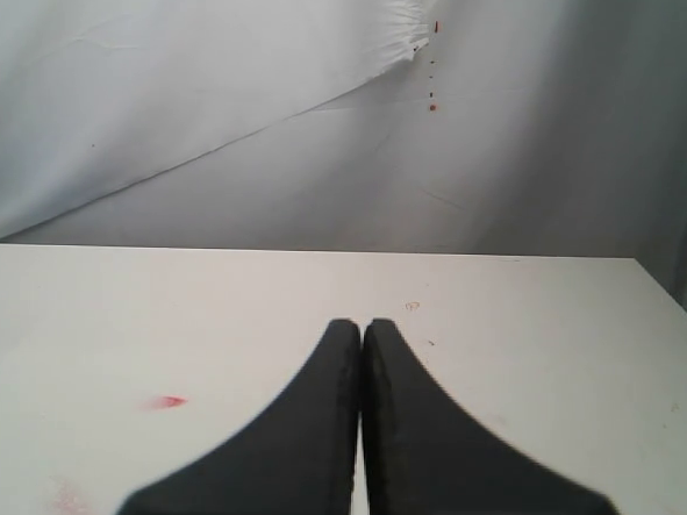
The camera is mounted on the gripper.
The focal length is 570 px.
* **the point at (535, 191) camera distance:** 97 centimetres
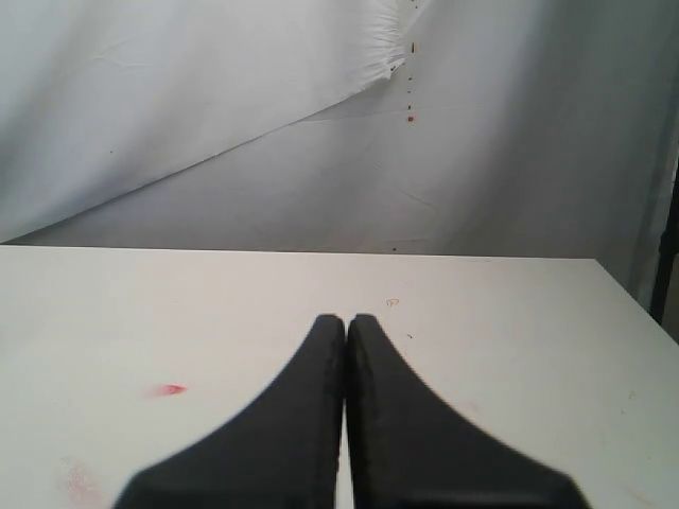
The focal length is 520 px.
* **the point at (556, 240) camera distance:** 101 centimetres
